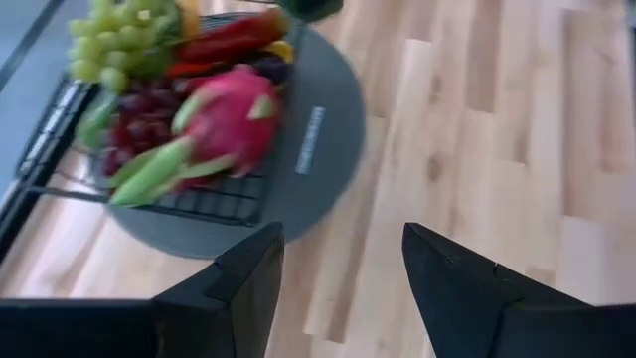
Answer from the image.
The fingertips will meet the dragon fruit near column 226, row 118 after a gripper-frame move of 9.3 cm to the left, 1.2 cm up and 18.4 cm forward.
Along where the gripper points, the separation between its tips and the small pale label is 29.1 cm.
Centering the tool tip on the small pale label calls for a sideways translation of 3.2 cm to the left.
